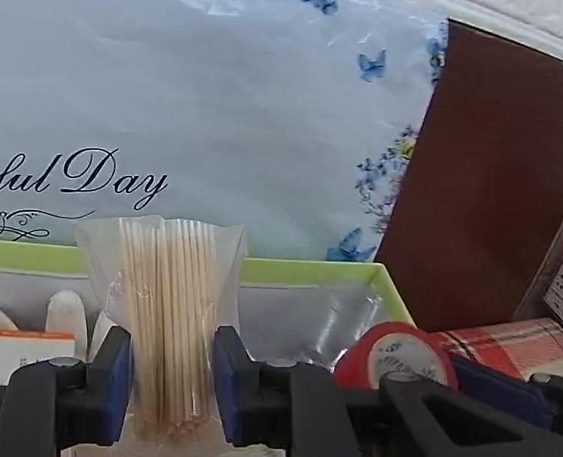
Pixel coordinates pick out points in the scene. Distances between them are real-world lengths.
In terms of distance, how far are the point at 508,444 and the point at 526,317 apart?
51.8cm

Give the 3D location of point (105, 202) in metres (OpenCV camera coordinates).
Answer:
(-0.092, -0.014, 0.281)

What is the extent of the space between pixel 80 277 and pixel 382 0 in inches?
8.83

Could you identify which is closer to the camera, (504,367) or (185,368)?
(185,368)

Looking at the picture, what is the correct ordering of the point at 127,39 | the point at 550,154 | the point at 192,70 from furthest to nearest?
1. the point at 550,154
2. the point at 192,70
3. the point at 127,39

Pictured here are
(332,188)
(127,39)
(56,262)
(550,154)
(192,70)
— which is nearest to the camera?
(127,39)

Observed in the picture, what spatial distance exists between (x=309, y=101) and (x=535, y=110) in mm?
188

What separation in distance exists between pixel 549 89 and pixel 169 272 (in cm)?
33.2

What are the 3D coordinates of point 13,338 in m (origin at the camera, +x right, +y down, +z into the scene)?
(-0.136, 0.059, 0.257)

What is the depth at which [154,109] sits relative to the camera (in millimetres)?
263

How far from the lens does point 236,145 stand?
0.29 m

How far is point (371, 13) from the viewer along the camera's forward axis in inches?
10.96

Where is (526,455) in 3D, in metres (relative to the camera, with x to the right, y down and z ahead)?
(0.037, 0.033, 0.071)

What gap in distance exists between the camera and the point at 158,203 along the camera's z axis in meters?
0.29

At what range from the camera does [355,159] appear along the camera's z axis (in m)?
0.33

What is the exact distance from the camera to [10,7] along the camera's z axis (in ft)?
0.68

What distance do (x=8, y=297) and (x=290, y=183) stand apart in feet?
0.57

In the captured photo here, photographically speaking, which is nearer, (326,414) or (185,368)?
(326,414)

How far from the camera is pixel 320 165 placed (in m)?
0.32

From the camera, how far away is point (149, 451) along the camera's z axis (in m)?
0.14

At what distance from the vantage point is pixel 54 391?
8.6cm

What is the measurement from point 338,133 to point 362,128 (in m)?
0.01

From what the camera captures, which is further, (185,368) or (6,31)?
(6,31)
